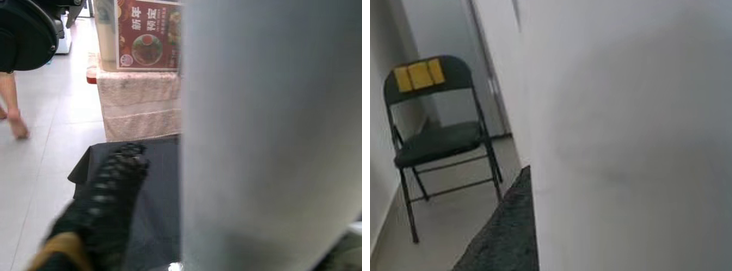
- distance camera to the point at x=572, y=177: 6.0 cm
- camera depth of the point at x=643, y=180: 5.8 cm
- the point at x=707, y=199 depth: 5.7 cm
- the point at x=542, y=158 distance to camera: 6.3 cm
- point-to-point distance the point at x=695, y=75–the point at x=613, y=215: 1.9 cm
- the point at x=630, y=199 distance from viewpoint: 5.8 cm
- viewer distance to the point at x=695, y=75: 5.5 cm
